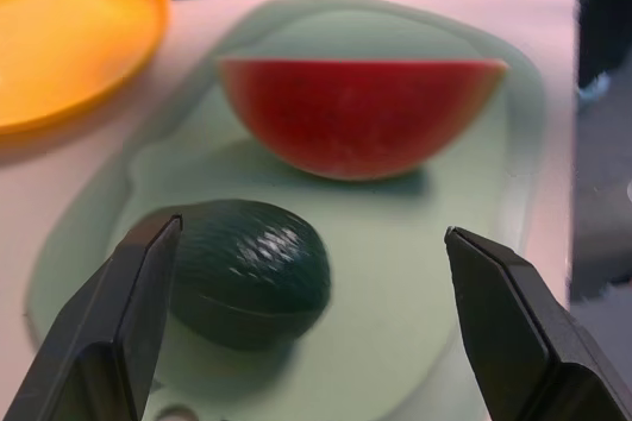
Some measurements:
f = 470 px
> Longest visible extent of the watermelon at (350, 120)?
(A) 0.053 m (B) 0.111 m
(B) 0.111 m
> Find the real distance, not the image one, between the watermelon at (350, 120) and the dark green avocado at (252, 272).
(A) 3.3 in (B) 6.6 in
(A) 3.3 in
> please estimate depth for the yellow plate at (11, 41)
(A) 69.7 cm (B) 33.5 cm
(B) 33.5 cm
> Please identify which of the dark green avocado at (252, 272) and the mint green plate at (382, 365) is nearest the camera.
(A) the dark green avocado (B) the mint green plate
(A) the dark green avocado
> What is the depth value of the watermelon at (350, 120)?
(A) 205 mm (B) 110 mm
(A) 205 mm
